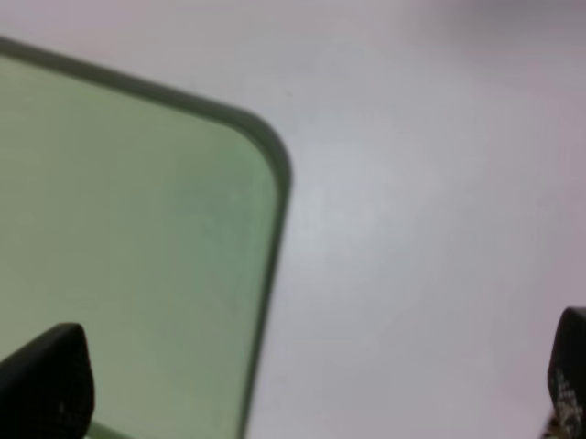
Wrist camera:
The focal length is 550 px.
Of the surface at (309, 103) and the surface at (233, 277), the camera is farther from the surface at (233, 277).
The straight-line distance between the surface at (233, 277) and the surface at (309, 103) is 0.122 meters.
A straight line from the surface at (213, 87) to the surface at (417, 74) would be 0.110 meters long.
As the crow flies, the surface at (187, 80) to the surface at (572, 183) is 0.204 meters.
